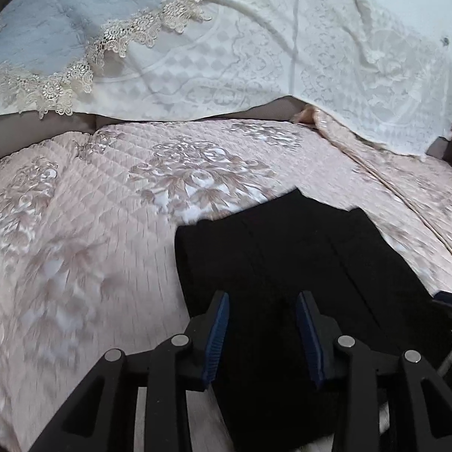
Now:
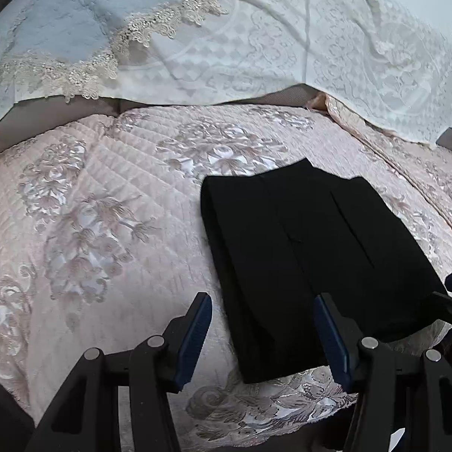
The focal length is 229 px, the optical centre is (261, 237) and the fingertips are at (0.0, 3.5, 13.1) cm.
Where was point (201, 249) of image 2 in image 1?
[178, 312]
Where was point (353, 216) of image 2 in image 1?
[353, 261]
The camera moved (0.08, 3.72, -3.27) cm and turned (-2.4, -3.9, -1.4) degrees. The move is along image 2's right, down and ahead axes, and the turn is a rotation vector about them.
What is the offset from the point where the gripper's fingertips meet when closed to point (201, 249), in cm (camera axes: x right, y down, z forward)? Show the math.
Same point in image 1: (178, 312)
Lens distortion: too large to triangulate
Depth ≈ 19.4 cm
Right of the camera = (x − centre x) × depth ÷ focal length = (201 − 261) × 19.4 ÷ 229 = -5.1 cm
Down from the camera = (y − centre y) × depth ÷ focal length = (249 − 237) × 19.4 ÷ 229 = 1.0 cm
From the fingertips = (right, down, depth) − fingertips = (-5.1, 1.0, 19.4) − (0.0, 3.5, 13.1) = (-5.1, -2.5, 6.3) cm
Between the fingers? no
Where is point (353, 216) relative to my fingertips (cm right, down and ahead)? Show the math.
Same point in image 1: (353, 261)
Lens distortion: too large to triangulate
Depth ≈ 21.5 cm
Right of the camera ≈ 9.3 cm
Down from the camera ≈ -2.1 cm
From the fingertips = (right, down, depth) − fingertips = (9.3, -2.1, 21.5) − (0.0, 3.5, 13.1) = (9.3, -5.6, 8.4) cm
Between the fingers? no
